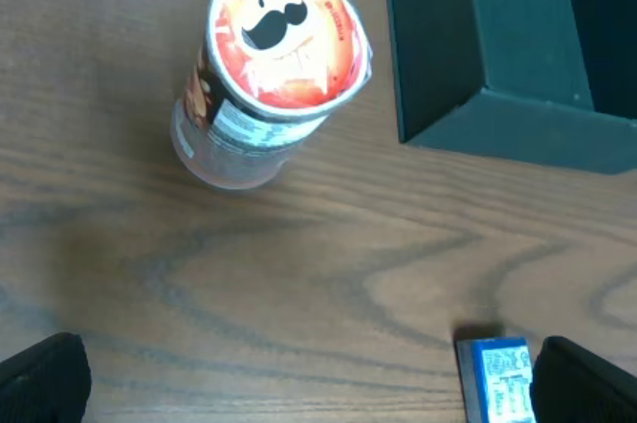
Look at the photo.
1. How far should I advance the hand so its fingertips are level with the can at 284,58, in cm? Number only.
13.2
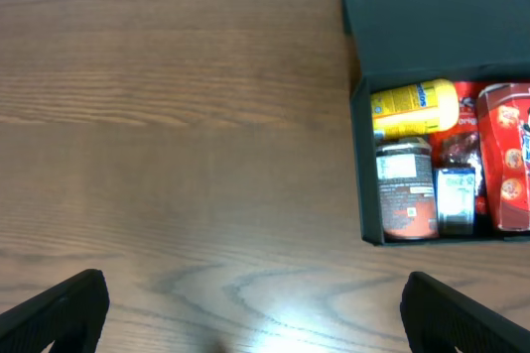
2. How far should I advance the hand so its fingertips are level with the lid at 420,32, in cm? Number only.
31.9
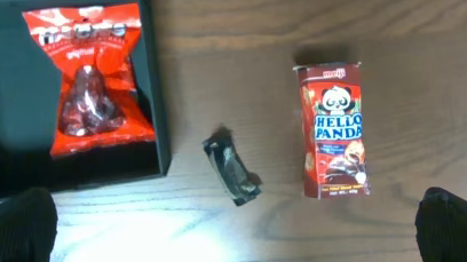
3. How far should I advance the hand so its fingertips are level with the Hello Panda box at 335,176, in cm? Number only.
24.4
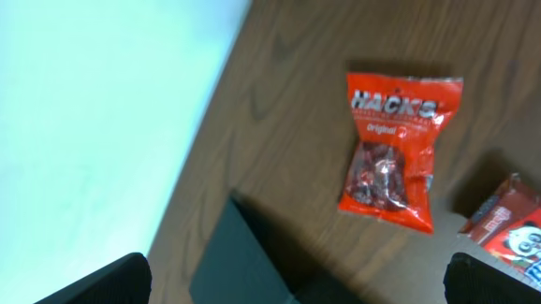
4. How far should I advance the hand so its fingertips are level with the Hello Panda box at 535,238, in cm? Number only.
12.8
